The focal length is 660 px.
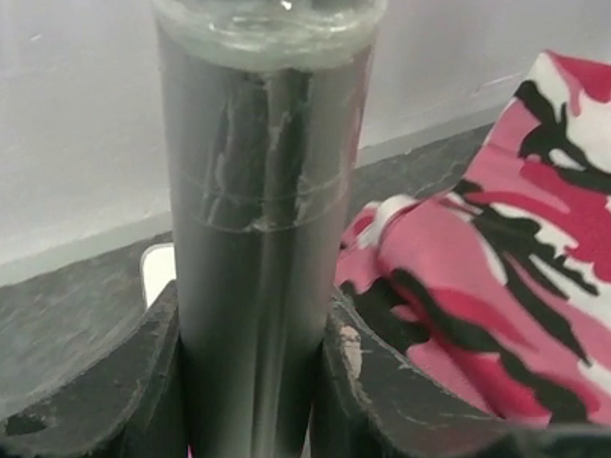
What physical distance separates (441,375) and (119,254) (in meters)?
0.197

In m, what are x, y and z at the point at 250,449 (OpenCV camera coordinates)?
(-0.010, 0.039, 0.117)

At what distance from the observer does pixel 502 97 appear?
529 mm

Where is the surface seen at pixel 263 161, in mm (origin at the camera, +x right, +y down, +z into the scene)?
(-5, -8, 73)

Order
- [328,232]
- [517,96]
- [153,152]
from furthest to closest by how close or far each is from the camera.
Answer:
[517,96] → [153,152] → [328,232]

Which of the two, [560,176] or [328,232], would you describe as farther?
[560,176]

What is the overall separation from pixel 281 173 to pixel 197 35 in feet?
0.061

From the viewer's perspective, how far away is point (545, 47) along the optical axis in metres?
0.522

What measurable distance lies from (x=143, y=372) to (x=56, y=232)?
0.315 metres

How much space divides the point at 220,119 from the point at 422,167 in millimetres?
398

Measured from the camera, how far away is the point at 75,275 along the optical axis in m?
0.365

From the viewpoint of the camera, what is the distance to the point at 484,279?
0.321 meters

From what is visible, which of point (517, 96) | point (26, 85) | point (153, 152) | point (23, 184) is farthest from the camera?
point (517, 96)

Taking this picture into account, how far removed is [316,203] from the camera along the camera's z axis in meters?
0.081

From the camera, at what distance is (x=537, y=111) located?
1.392ft

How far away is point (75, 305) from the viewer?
35.0 cm

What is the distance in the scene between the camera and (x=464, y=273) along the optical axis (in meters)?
0.319

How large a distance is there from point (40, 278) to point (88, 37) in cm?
13.7

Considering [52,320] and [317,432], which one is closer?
[317,432]

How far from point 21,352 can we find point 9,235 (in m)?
0.075

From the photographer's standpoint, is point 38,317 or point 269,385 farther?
point 38,317

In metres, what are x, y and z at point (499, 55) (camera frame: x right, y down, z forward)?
(0.144, -0.130, 0.499)

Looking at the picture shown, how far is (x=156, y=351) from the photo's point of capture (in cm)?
9.9
